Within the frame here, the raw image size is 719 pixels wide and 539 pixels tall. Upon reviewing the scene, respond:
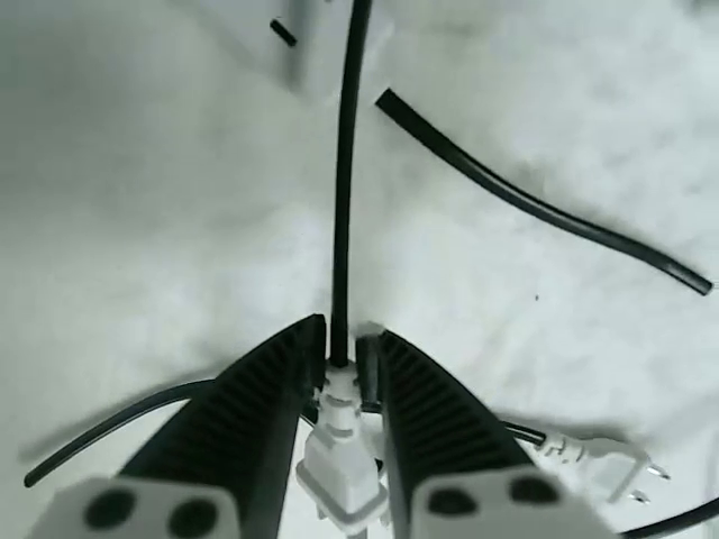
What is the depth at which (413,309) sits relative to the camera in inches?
6.36

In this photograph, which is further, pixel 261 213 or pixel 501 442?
pixel 261 213

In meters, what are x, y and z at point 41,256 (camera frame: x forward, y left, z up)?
(0.139, 0.084, 0.002)

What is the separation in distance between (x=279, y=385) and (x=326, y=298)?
5.2 cm

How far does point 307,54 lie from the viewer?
0.13 metres

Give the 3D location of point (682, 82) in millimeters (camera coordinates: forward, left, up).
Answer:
(152, -98, 53)

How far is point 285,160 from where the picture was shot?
14.1 centimetres

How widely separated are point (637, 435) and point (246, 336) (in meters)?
0.15

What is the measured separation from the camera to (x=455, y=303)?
6.42 inches

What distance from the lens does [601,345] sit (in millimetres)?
177

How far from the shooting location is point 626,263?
16.8cm

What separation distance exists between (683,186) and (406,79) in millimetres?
97

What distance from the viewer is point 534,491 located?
0.245ft

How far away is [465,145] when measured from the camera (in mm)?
147

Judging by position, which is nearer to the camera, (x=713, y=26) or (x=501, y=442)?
(x=501, y=442)

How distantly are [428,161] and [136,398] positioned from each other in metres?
0.11

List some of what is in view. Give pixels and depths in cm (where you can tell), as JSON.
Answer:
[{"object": "small white moulded two-prong plug", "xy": [336, 456], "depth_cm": 12.9}, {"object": "separate loose black cord", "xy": [528, 202]}]

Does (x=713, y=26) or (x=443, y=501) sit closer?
(x=443, y=501)
